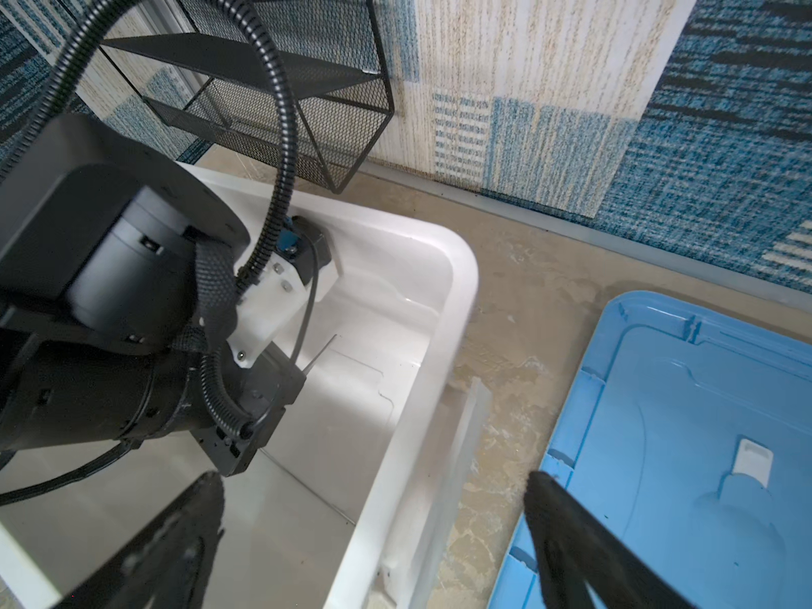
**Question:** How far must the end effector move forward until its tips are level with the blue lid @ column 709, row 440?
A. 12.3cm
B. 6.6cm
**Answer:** A

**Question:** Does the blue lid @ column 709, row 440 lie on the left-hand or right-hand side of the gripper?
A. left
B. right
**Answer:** B

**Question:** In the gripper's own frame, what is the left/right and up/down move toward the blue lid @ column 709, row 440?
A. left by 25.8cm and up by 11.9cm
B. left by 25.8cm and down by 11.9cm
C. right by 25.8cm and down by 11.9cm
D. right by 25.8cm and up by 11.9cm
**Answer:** C

